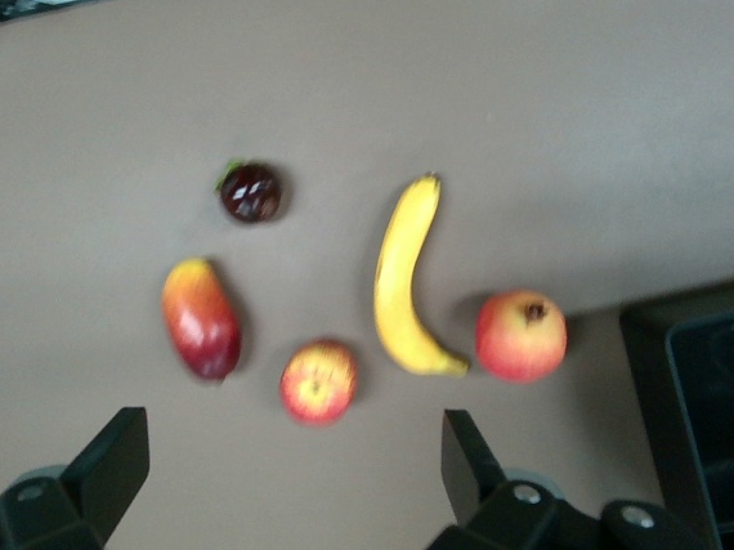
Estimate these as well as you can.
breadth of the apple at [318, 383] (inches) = 2.7
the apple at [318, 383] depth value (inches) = 17.5
